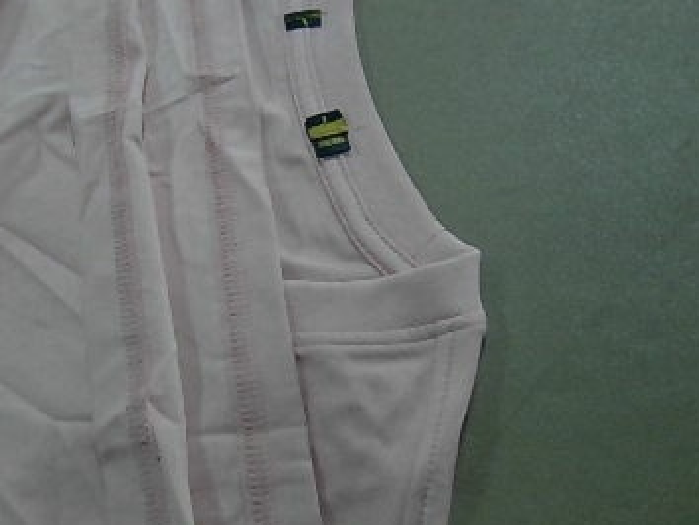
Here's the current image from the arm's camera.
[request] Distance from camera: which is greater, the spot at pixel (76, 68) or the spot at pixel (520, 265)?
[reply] That would be the spot at pixel (76, 68).
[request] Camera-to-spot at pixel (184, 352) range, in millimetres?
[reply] Its depth is about 269 millimetres.
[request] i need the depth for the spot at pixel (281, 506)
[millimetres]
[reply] Approximately 242 millimetres.
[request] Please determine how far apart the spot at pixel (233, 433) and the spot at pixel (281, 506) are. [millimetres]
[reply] I get 26 millimetres.
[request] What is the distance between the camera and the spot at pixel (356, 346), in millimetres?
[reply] Roughly 261 millimetres.
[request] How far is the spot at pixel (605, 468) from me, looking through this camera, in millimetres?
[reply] It's about 234 millimetres away.
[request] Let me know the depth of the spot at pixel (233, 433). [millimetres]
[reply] Depth: 254 millimetres.
